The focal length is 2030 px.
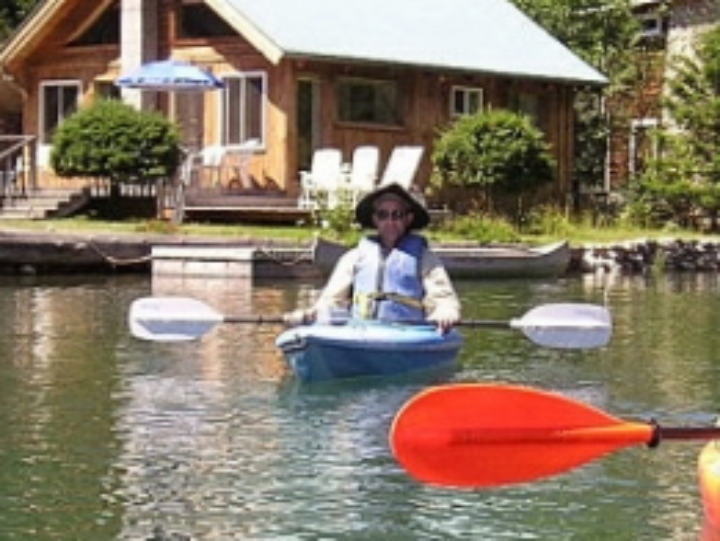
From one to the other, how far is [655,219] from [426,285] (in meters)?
25.8

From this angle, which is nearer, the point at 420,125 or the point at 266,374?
the point at 266,374

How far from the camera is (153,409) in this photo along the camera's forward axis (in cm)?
1454

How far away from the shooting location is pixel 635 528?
32.5 feet

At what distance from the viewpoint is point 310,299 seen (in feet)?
85.0

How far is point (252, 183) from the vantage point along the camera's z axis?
37.7 meters

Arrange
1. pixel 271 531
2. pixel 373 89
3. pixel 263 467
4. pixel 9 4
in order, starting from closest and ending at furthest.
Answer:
pixel 271 531 → pixel 263 467 → pixel 373 89 → pixel 9 4

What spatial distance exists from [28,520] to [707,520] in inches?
130

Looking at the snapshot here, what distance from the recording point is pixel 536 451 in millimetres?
8945

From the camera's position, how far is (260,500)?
35.1ft

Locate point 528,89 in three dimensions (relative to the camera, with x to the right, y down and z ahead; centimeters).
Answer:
(334, -359, 4048)

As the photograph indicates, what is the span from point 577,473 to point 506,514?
1.45 meters

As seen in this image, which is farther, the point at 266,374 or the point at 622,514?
the point at 266,374

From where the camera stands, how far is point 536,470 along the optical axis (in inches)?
351

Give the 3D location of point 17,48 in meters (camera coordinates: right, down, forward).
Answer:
(-6.80, -4.42, 41.62)

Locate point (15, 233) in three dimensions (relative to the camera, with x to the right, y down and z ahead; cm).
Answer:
(-504, -53, 3038)

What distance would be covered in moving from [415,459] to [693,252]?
27.8 meters

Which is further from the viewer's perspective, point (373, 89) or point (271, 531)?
point (373, 89)

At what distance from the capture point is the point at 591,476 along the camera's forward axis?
38.2 feet

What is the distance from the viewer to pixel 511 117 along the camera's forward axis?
36.8m

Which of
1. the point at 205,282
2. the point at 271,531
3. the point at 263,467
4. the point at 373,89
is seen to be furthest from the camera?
the point at 373,89

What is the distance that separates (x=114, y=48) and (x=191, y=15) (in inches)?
89.6

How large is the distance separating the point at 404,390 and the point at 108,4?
89.7ft
